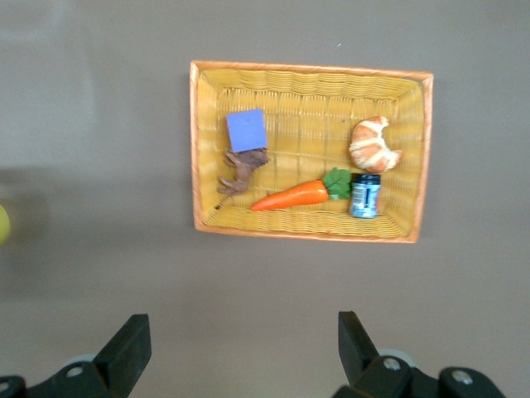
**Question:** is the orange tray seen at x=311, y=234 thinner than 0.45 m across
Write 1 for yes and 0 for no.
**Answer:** 1

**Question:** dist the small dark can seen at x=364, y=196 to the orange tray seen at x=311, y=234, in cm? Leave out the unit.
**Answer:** 11.5

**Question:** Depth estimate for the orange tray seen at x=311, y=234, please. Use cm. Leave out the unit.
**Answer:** 56.1

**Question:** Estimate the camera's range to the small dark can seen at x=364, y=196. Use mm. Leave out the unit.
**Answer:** 562

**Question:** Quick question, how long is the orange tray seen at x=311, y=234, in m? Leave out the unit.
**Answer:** 0.396

